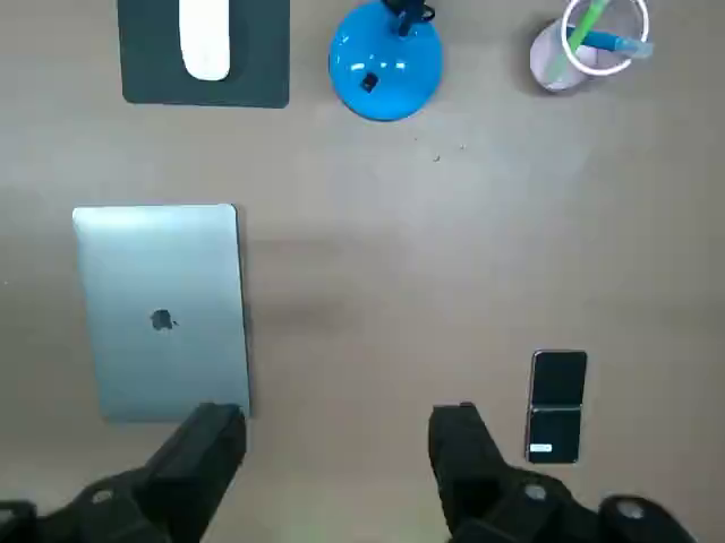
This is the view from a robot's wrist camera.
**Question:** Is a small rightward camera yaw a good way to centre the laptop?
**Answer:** No

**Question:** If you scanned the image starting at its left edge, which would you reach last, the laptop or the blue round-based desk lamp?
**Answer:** The blue round-based desk lamp

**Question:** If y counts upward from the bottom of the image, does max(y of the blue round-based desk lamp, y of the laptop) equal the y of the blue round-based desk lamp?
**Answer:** Yes

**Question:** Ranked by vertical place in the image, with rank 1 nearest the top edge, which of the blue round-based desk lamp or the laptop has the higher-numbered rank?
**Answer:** The laptop

